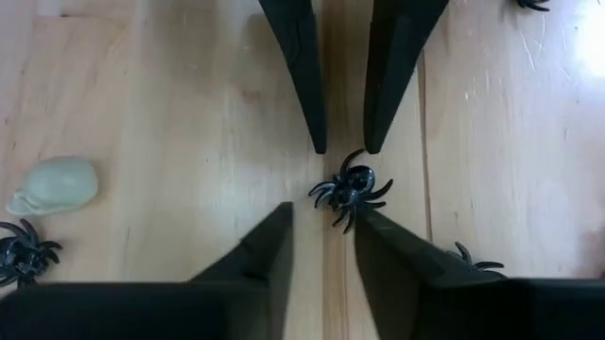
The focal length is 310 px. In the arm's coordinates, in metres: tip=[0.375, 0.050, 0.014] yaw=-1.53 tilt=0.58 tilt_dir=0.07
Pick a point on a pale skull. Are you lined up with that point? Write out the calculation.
Pale skull: pixel (55, 184)
Spot straight below the gripper: (326, 222)
Gap right in the picture ≈ -0.098 m
Gap up in the picture ≈ 0.012 m
Picture right, in the arm's axes = (cos(yaw), sin(yaw)) = (cos(-1.53), sin(-1.53)) = (0.041, -0.999)
Picture up, in the arm's axes = (-sin(yaw), cos(yaw)) = (0.999, 0.041)
Move = gap right × picture right + gap up × picture up = -0.098 × (0.041, -0.999) + 0.012 × (0.999, 0.041) = (0.008, 0.098) m
Goal = tip + move = (0.375, 0.050) + (0.008, 0.098) = (0.383, 0.148) m
Length of the move = √(0.008² + 0.098²) = 0.098 m
Lined up (within 0.02 m)? 0.098 ≥ 0.02, so no
